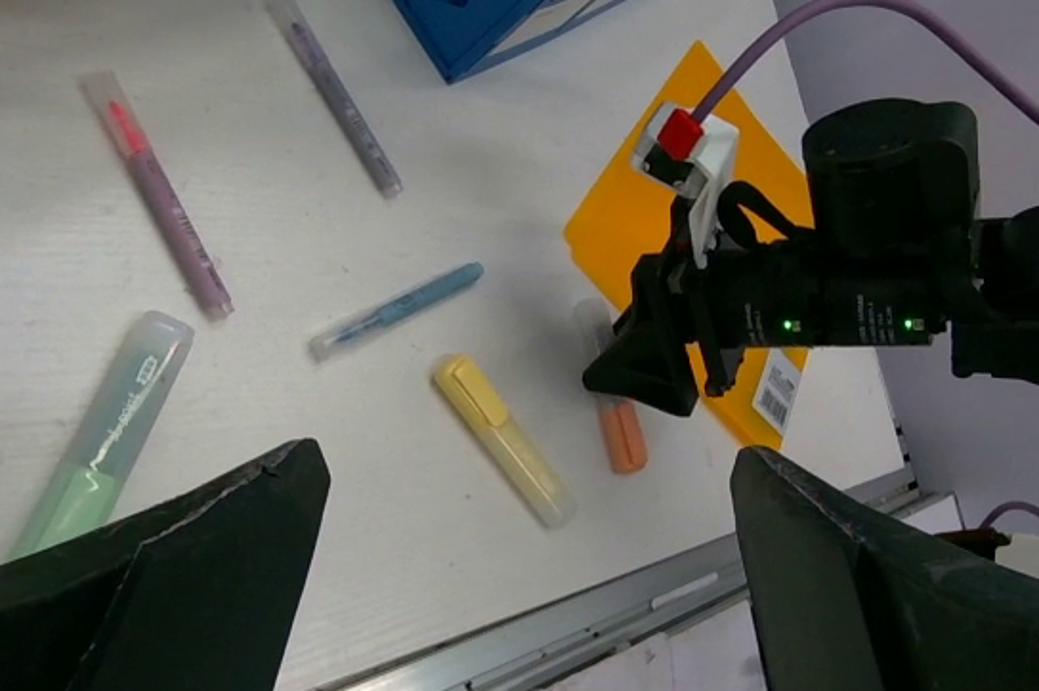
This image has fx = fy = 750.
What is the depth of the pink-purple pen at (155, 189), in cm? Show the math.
Real size: about 12.2 cm
Edges: (95, 75), (222, 317)
Size in pixels = sqrt((222 - 95)^2 + (317 - 75)^2) = 273 px
Distance from the camera = focal length * real size / size in pixels = 750 * 12.2 / 273 = 33.5 cm
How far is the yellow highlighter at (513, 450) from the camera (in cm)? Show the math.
Real size: about 12.1 cm
Edges: (445, 359), (565, 520)
Size in pixels = sqrt((565 - 445)^2 + (520 - 359)^2) = 201 px
Distance from the camera = focal length * real size / size in pixels = 750 * 12.1 / 201 = 45.1 cm
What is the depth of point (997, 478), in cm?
77.4
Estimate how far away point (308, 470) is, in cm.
14.0
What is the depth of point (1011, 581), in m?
0.080
